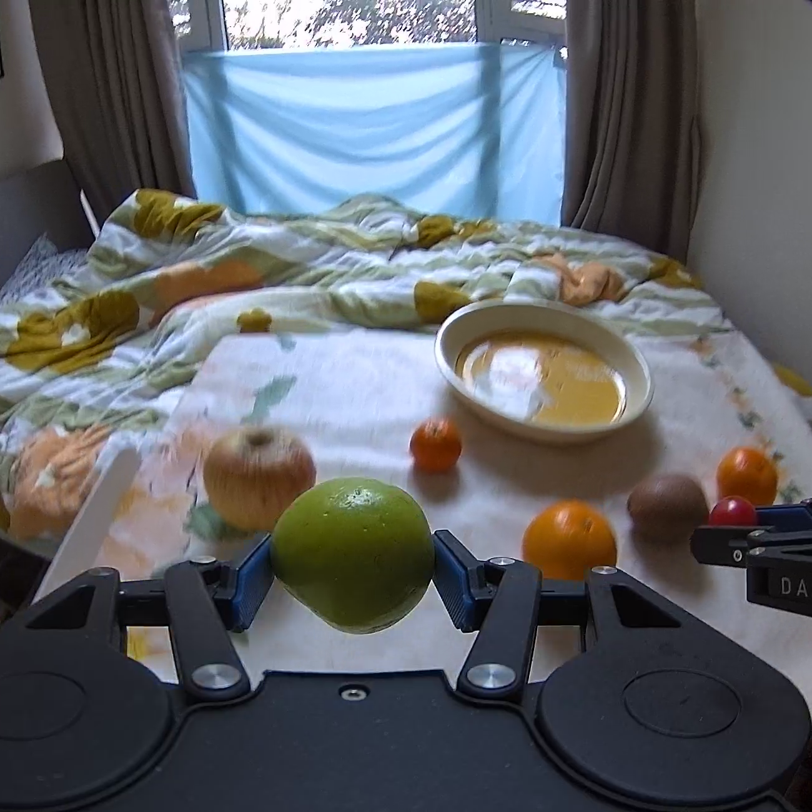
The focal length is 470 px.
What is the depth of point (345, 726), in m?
0.05
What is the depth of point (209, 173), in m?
1.41
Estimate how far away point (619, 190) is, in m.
1.14
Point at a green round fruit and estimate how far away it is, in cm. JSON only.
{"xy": [351, 548], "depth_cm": 11.6}
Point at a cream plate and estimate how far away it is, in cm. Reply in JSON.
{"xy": [483, 320], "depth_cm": 43.6}
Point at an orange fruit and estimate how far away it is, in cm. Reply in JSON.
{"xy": [566, 539], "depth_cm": 22.8}
